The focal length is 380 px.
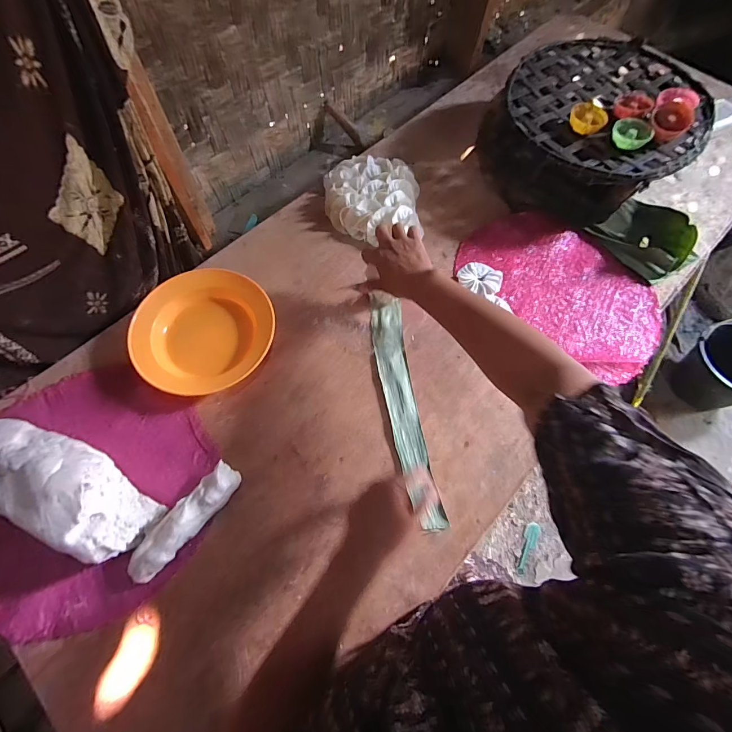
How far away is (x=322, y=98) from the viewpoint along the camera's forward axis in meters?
0.850

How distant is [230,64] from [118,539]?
0.783m

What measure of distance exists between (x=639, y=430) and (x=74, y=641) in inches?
25.23

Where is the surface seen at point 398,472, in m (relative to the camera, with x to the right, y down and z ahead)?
(0.047, 0.155, 0.546)

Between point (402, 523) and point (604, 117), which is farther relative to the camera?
point (604, 117)

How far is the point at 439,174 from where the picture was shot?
784 millimetres

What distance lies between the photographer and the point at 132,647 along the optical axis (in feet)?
1.475

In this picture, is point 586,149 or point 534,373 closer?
point 534,373

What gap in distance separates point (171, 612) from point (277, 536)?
149 millimetres

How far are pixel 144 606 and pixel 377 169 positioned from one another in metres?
0.804

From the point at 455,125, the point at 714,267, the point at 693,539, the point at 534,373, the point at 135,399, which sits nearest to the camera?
the point at 693,539

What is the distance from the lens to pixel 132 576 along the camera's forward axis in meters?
0.465

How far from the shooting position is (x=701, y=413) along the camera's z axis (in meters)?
1.526

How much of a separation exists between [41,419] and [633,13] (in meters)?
2.330

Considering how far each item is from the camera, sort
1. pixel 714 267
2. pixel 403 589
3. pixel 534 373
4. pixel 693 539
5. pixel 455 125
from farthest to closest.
1. pixel 714 267
2. pixel 455 125
3. pixel 403 589
4. pixel 534 373
5. pixel 693 539

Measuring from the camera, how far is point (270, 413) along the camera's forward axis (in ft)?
1.887

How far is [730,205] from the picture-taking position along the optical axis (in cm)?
75.1

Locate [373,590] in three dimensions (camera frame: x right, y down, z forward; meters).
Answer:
(0.010, 0.291, 0.486)

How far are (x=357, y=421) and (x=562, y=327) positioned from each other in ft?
1.285

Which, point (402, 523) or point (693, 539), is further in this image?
point (402, 523)

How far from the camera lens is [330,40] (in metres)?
0.774

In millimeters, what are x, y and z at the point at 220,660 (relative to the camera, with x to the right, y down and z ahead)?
(-174, 352, 449)

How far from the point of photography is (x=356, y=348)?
62.8 cm
